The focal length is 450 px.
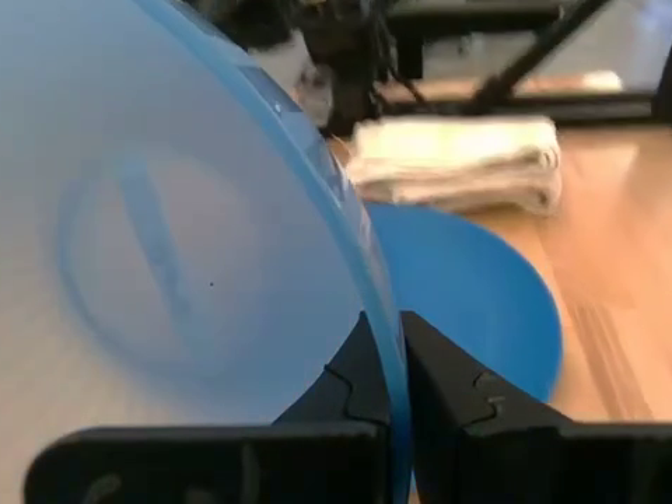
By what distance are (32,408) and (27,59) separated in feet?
0.335

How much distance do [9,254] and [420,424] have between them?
0.131 metres

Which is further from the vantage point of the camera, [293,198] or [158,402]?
[158,402]

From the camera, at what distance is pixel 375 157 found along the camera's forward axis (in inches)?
16.61

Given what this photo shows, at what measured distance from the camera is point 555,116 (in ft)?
1.660

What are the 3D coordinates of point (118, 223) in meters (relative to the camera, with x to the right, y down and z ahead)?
(-0.065, -0.009, 0.137)

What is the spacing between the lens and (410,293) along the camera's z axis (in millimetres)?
326

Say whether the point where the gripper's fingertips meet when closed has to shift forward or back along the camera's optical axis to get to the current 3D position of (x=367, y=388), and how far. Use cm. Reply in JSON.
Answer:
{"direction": "back", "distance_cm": 4.1}

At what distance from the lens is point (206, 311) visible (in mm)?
140

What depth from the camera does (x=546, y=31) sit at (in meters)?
0.471

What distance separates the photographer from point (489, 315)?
0.296 m

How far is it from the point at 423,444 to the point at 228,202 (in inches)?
3.12

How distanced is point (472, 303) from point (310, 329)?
0.209 m

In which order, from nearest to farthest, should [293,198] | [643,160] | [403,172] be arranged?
[293,198] < [403,172] < [643,160]

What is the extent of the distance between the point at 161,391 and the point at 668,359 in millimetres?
286

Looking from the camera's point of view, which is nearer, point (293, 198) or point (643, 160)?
point (293, 198)

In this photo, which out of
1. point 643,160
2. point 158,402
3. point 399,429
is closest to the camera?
point 399,429

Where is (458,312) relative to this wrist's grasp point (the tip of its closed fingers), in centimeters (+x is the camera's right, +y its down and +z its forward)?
(6.9, 2.1, 19.7)

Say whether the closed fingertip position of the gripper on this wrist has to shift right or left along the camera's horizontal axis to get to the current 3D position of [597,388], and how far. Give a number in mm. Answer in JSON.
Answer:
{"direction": "right", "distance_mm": 140}

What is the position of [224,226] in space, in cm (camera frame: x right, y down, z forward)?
(-3.1, -0.7, 12.8)

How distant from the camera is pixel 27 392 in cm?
14.3

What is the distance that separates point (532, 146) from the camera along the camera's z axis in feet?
1.232

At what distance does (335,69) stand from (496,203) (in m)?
0.252

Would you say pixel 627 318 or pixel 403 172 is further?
pixel 403 172

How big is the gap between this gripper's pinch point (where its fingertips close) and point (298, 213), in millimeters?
38

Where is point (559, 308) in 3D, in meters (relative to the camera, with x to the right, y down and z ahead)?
(0.155, 0.039, 0.309)

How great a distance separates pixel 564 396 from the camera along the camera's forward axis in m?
0.258
